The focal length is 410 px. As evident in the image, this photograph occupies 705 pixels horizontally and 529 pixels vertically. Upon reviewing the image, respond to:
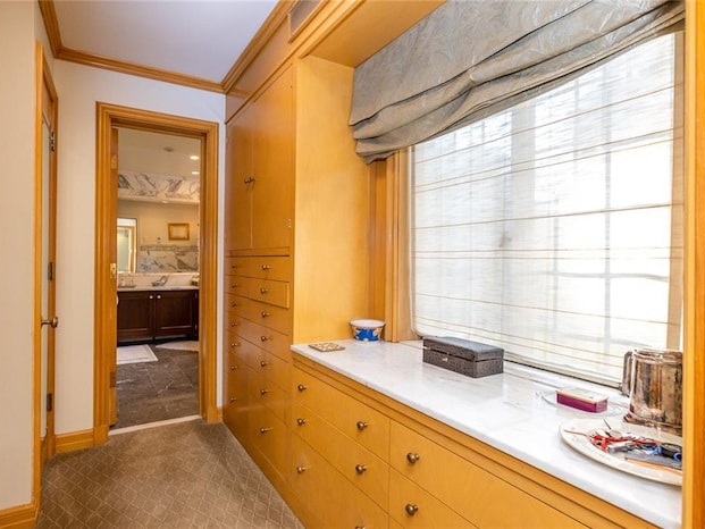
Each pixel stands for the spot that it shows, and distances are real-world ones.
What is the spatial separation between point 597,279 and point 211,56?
256 centimetres

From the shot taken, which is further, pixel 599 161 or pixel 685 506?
pixel 599 161

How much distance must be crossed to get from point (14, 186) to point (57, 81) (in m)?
1.21

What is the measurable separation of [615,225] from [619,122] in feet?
1.01

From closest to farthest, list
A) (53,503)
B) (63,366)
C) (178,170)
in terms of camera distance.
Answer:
(53,503)
(63,366)
(178,170)

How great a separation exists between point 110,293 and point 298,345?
5.49 ft

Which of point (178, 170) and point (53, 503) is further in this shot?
point (178, 170)

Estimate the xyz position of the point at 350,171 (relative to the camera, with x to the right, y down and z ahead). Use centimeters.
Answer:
(-1, -48, 213)

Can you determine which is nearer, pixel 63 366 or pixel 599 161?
pixel 599 161

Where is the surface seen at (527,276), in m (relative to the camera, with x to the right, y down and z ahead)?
(0.64, 0.04, 1.51)

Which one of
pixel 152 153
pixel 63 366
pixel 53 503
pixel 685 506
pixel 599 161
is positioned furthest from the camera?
pixel 152 153

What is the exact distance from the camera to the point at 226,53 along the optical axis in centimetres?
262

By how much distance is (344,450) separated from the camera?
1.54m

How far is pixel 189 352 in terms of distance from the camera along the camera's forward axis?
5366 millimetres

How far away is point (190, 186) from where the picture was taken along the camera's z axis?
24.4 feet

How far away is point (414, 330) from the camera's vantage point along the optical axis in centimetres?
200

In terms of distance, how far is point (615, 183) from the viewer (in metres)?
1.24

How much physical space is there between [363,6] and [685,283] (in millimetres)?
1495

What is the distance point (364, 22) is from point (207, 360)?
2494mm

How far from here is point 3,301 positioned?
5.94ft

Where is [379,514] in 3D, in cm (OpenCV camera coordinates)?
(9, 81, 135)

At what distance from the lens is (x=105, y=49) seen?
2604 millimetres

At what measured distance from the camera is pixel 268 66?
7.63ft
